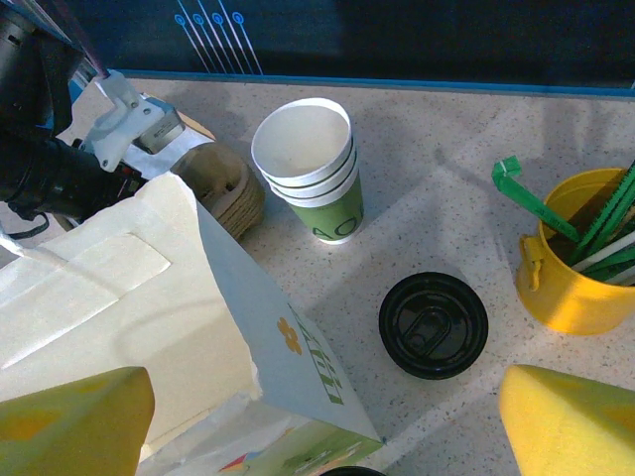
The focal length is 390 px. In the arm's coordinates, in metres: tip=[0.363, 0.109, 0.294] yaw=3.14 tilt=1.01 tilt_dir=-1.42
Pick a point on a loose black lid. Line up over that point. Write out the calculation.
Loose black lid: pixel (433, 324)
Where the gripper would land: (405, 444)
Error right in the image ≈ 0.037 m
Error up in the image ≈ 0.093 m
Image right, in the arm's axes = (cos(yaw), sin(yaw)) = (cos(3.14), sin(3.14)) = (-1.000, 0.002)
Image up, in the arm's axes = (-sin(yaw), cos(yaw)) = (-0.002, -1.000)
Move = error right * image right + error up * image up = 0.037 * (-1.000, 0.002) + 0.093 * (-0.002, -1.000) = (-0.037, -0.093) m
New position = tip + move = (0.363, 0.109) + (-0.037, -0.093) = (0.326, 0.016) m
Distance to move = sqrt((-0.037)^2 + (-0.093)^2) = 0.100 m
Lined up before moving (within 0.02 m)? 0.100 >= 0.02, so no
